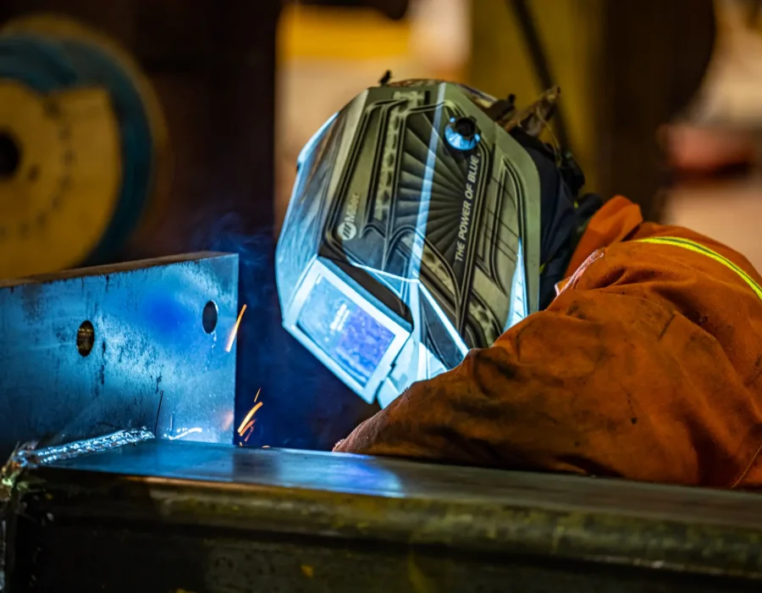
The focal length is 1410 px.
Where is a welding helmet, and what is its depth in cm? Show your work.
Location: (411, 233)
Edges: (345, 380), (474, 91)
Size in pixels = sqrt((474 - 345)^2 + (380 - 91)^2) = 316 px
Real size ≈ 32.5 cm
Distance from the camera = focal length * real size / size in pixels = 1410 * 32.5 / 316 = 145.0 cm
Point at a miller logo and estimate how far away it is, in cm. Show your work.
Location: (350, 219)
Edges: (345, 240), (356, 193)
Size in pixels = sqrt((356 - 345)^2 + (240 - 193)^2) = 48 px
Real size ≈ 4.9 cm
Distance from the camera = focal length * real size / size in pixels = 1410 * 4.9 / 48 = 143.9 cm
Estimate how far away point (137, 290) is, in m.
1.159
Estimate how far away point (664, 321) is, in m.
1.133
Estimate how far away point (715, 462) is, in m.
1.129
